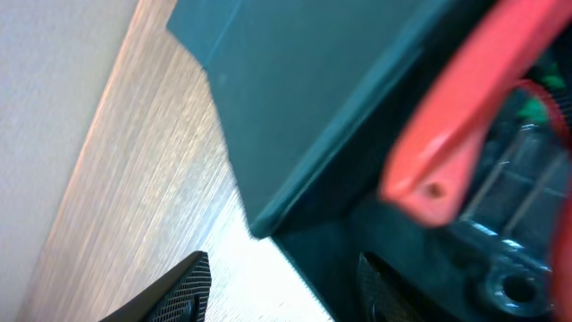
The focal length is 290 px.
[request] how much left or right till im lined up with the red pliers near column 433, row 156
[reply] right by 1.5 in
